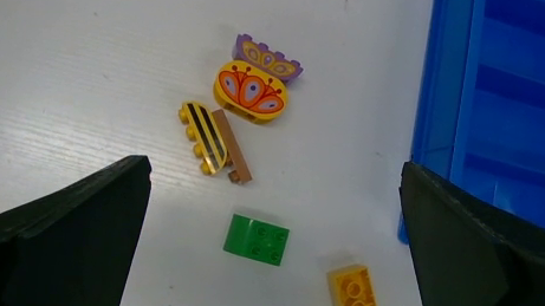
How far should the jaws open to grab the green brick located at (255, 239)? 1.2 inches
